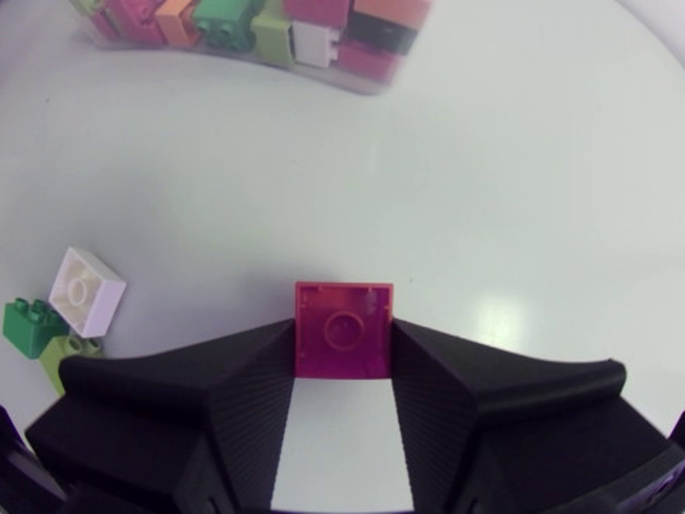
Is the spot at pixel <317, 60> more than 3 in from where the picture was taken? Yes
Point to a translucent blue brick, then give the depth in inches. Not found
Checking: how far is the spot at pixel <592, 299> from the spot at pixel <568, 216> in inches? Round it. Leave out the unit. 2
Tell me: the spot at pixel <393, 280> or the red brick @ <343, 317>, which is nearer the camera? red brick @ <343, 317>
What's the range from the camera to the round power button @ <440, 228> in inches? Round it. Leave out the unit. Round power button not visible
